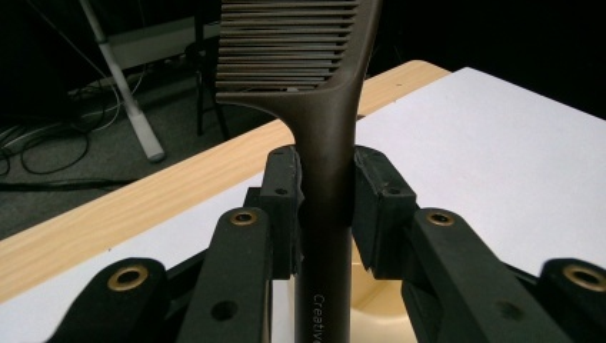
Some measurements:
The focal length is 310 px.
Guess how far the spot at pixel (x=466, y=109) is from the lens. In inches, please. 17.6
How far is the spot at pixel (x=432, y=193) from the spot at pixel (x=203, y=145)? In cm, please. 123.4
